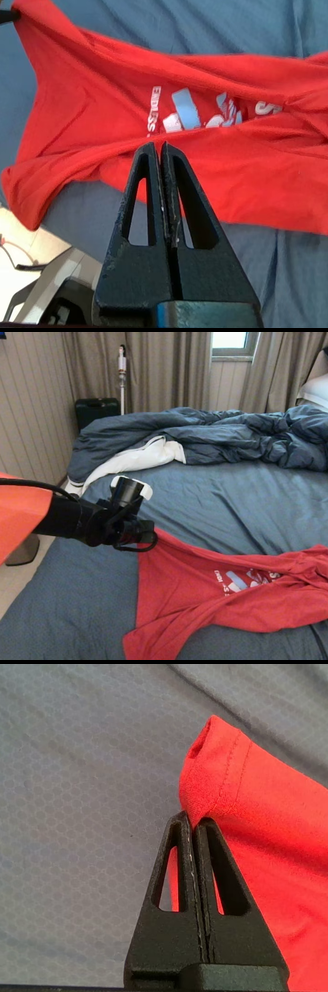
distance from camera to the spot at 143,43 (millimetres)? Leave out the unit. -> 472
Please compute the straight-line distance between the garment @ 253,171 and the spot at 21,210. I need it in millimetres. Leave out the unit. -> 323
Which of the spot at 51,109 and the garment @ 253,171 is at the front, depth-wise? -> garment @ 253,171
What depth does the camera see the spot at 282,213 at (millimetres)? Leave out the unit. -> 303
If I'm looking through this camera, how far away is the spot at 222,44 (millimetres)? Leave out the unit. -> 429
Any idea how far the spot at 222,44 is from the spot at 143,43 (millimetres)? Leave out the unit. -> 121
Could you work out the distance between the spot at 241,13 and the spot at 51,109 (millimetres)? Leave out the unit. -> 311
